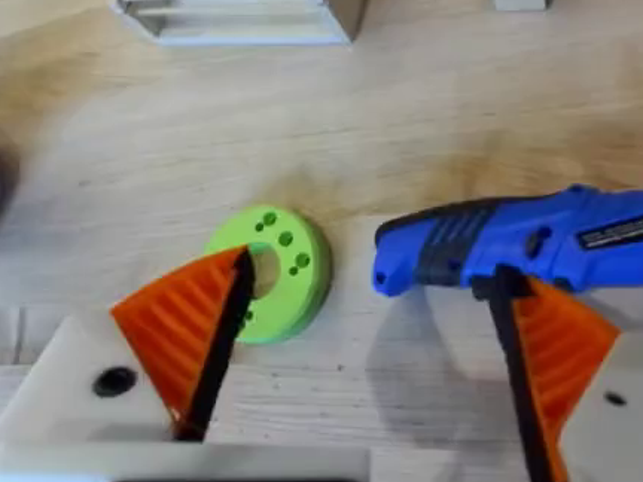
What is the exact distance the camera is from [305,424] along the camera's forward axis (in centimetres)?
32.8

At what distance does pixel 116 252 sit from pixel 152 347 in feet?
0.941

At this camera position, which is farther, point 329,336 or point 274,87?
point 274,87

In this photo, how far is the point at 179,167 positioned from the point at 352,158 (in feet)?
0.468

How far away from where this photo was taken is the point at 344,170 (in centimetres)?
35.8

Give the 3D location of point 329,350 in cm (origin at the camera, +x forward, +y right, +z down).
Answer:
(33.2, 0.5, 6.7)

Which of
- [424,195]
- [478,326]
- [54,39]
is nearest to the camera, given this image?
[478,326]

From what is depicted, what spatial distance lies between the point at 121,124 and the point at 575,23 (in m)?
0.350

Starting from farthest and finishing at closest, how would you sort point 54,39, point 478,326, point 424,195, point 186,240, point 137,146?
1. point 54,39
2. point 137,146
3. point 186,240
4. point 424,195
5. point 478,326

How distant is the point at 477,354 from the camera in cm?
29.3

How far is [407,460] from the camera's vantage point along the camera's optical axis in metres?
0.297

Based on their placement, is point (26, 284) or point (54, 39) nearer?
point (26, 284)

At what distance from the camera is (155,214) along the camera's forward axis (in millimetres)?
420

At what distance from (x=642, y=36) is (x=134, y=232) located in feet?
1.195

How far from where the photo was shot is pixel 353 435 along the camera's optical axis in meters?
0.313

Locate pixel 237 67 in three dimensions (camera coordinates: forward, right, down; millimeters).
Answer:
(421, -64, -133)

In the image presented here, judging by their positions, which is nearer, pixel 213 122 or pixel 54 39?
pixel 213 122

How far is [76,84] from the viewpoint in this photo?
1.642ft

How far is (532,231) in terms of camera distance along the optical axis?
25.8cm

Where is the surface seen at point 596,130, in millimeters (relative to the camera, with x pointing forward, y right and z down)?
(294, 153, -62)

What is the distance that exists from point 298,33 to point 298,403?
0.255 m

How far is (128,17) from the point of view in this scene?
428 mm

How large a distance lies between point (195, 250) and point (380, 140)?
6.01 inches
